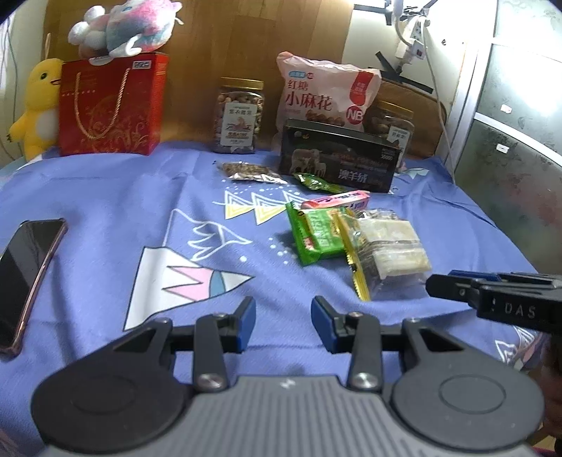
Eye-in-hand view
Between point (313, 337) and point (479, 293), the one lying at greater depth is point (313, 337).
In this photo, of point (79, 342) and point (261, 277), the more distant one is point (261, 277).
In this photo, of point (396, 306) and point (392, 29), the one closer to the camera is point (396, 306).
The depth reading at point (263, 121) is 549 millimeters.
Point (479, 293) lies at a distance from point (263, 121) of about 543 millimeters.
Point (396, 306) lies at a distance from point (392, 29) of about 675 millimeters.
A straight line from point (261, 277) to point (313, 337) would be 68 millimeters long.
